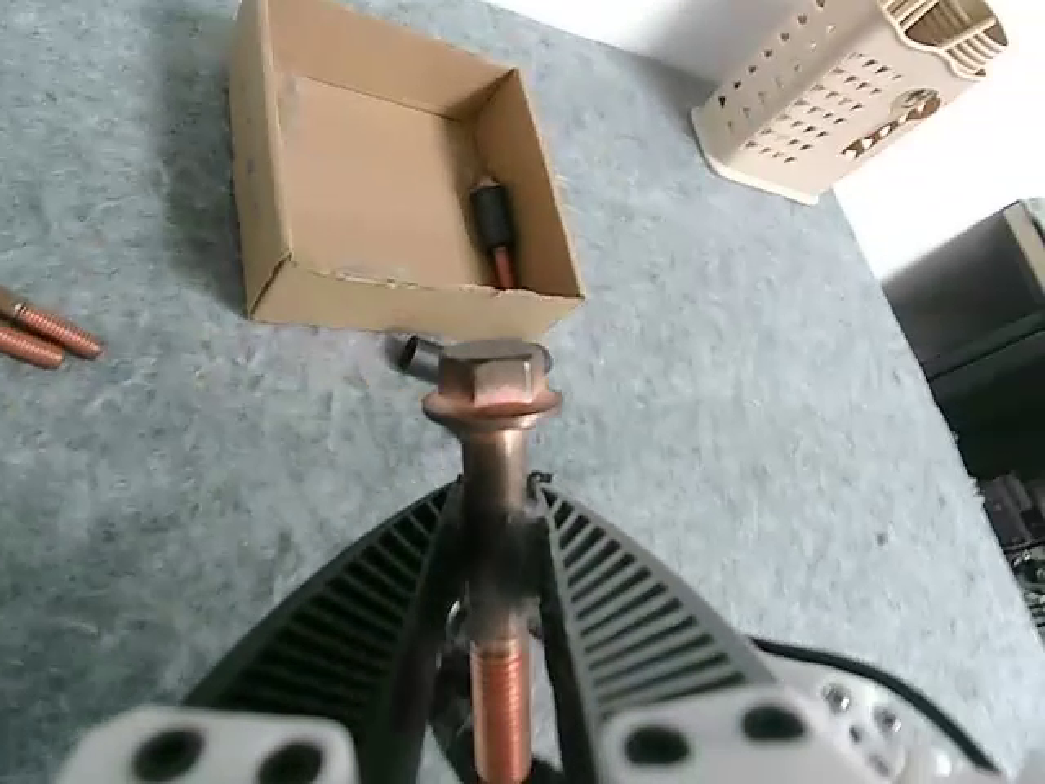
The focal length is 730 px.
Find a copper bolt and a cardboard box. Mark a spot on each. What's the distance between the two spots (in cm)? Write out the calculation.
Copper bolt: at (23, 347), depth ≈ 26.2 cm
Cardboard box: at (368, 123), depth ≈ 40.9 cm
Difference in the image plane ≈ 16.1 cm
Depth difference = 40.9 - 26.2 = 14.7 cm
Straight-line distance = √(difference in the image plane² + depth difference²) = √(16.1² + 14.7²) = 21.8 cm
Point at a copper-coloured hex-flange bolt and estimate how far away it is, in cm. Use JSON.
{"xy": [17, 309], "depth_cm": 26.3}
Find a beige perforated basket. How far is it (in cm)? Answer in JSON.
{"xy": [854, 72], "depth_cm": 51.8}
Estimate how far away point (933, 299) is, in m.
1.23
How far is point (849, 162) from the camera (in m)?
0.61
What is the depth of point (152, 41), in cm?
35.6
